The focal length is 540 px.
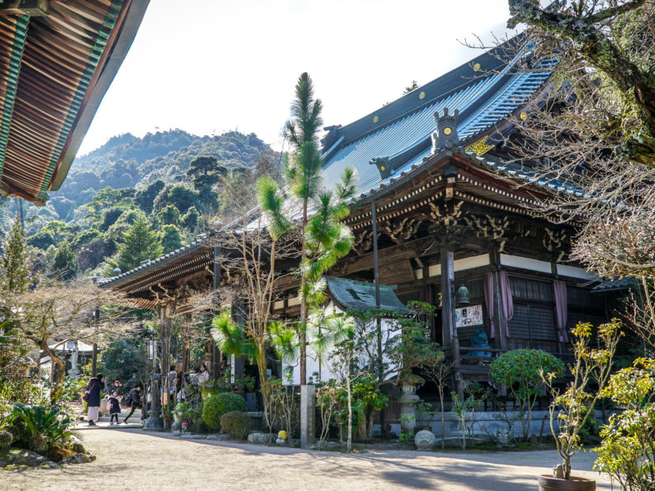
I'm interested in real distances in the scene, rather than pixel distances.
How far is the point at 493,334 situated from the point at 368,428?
3.73 meters

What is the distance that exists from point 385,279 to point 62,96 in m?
10.4

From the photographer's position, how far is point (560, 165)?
12.9 metres

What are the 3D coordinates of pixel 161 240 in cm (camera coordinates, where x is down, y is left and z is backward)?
(-41, 1288, -4189)

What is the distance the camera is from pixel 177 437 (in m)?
11.9

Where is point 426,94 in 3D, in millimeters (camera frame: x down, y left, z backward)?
(-5049, -3318, -18346)

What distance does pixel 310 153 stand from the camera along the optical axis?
9.97 meters

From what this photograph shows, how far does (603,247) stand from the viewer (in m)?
5.27

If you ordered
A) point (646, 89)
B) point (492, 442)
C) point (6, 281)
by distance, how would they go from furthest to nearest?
point (6, 281)
point (492, 442)
point (646, 89)

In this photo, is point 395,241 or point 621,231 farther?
point 395,241

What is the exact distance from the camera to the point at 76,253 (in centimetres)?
4929

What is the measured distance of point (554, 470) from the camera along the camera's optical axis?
4.61 metres

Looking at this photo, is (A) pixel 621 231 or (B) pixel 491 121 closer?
(A) pixel 621 231

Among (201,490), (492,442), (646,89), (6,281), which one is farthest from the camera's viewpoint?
(6,281)

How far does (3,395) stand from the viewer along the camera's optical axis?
7311 millimetres

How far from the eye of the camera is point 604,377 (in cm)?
582

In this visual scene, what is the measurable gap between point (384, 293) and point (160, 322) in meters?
9.83

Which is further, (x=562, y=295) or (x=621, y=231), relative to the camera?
(x=562, y=295)

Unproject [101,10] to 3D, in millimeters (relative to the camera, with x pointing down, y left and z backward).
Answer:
(-1434, 1375, -3274)

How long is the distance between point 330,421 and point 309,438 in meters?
0.52

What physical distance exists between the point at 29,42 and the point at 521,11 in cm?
337

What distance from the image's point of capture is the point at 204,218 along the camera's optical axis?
1967 cm

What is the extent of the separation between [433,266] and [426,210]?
2146mm
